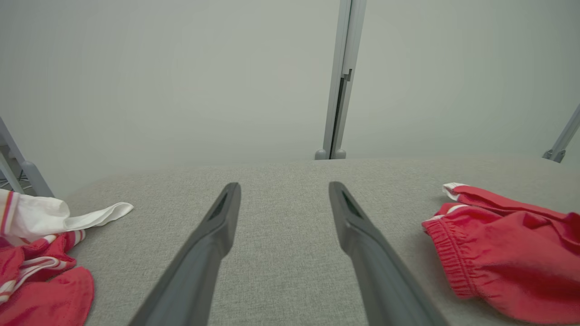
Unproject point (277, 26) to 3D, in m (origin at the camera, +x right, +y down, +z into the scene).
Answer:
(-0.032, -0.390, 0.585)

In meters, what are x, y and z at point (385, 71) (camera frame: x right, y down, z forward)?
(0.294, -0.312, 0.676)

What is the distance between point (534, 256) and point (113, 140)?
36.31 inches

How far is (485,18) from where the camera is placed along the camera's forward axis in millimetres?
621

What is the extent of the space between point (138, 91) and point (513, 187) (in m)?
0.89

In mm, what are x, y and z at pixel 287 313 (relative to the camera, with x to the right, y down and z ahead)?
(-2, 121, 190)

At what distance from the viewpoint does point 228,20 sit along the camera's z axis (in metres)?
0.56

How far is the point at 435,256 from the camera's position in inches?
9.37

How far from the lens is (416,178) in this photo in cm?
38.7

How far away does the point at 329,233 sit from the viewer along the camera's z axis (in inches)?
10.43

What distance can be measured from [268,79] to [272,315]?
612 mm

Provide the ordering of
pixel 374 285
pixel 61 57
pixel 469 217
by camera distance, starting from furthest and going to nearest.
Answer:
pixel 61 57, pixel 469 217, pixel 374 285

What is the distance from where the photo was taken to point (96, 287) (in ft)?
0.68

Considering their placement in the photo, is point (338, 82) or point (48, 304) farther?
point (338, 82)

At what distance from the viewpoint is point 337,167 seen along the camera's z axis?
0.43 meters

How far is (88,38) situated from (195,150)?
38.7 cm

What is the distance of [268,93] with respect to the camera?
0.67m

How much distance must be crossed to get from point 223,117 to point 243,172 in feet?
1.16

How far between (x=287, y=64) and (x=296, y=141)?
0.24 metres

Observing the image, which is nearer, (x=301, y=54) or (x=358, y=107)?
(x=301, y=54)

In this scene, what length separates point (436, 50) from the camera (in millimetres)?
657

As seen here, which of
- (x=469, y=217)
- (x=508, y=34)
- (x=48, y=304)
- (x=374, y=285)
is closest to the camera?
(x=374, y=285)

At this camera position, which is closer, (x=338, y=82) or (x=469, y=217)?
(x=469, y=217)
